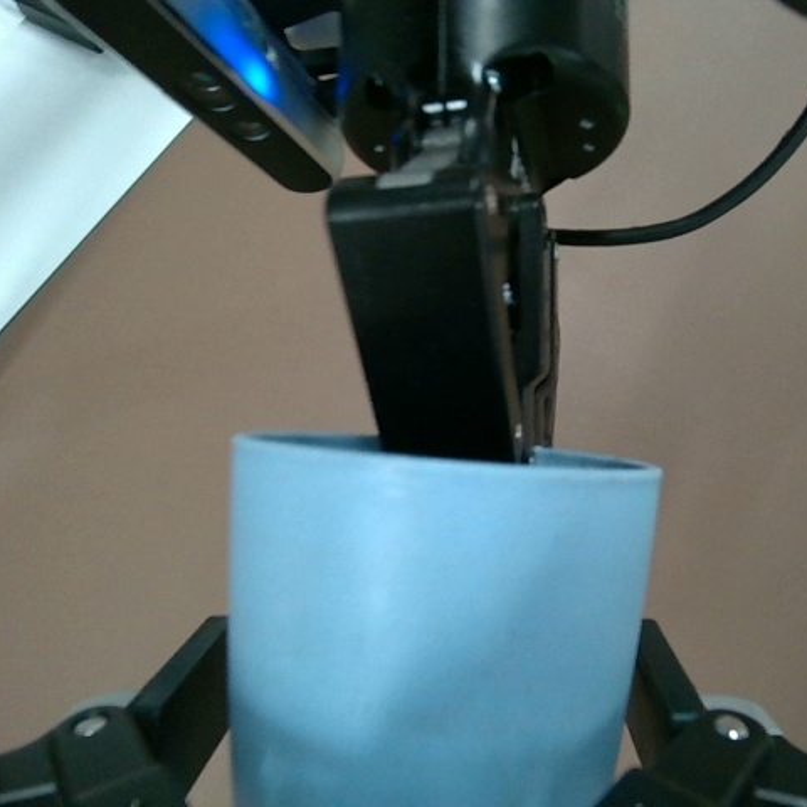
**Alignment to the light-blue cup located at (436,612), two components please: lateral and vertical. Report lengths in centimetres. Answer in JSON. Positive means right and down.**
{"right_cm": 0.5, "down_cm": -3.5}

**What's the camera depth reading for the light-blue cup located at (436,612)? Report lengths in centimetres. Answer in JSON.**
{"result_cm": 10.3}

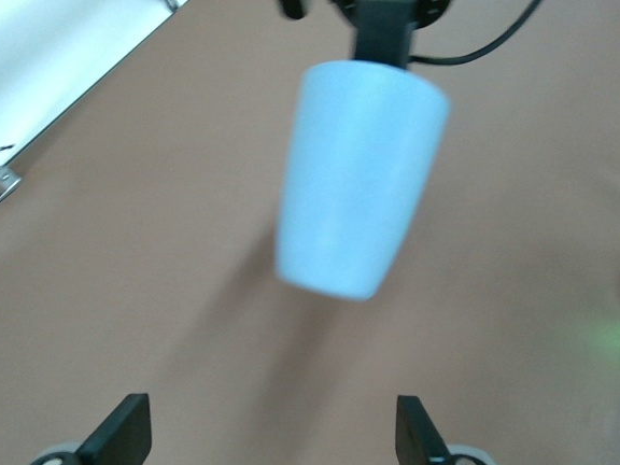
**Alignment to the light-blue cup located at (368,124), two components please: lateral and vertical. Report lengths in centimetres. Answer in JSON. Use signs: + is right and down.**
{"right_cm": 5.2, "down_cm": -13.7}

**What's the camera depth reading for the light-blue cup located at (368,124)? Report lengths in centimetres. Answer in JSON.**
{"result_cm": 24.9}

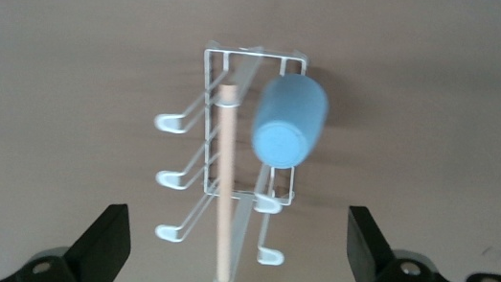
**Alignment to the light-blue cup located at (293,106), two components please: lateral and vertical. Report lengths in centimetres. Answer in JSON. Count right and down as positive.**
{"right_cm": 4.2, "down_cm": -2.5}

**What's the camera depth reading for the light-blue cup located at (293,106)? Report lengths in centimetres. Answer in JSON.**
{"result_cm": 36.9}

